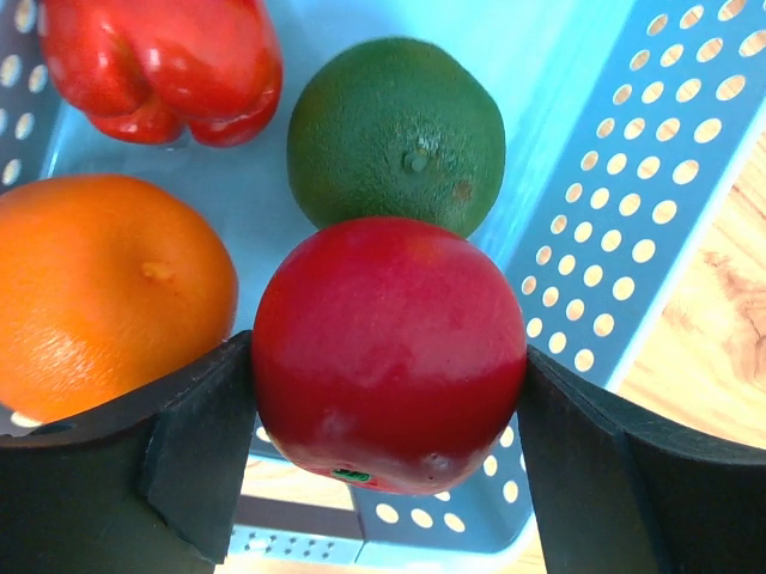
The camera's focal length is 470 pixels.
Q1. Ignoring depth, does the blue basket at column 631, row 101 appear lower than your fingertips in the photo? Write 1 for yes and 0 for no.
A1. 0

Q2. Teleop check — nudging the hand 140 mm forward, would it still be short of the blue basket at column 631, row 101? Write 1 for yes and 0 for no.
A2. 0

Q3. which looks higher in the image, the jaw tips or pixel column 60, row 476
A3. the jaw tips

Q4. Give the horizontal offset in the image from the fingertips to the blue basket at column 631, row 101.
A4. right by 0.097 m

